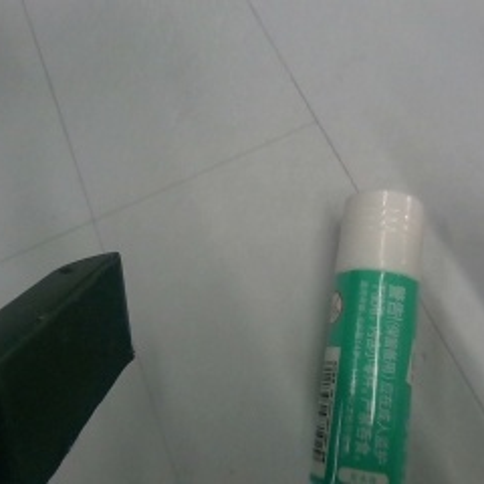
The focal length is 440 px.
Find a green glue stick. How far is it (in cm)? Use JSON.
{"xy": [372, 341], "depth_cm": 11.5}
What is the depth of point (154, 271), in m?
0.152
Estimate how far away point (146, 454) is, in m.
0.132
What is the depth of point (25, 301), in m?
0.070
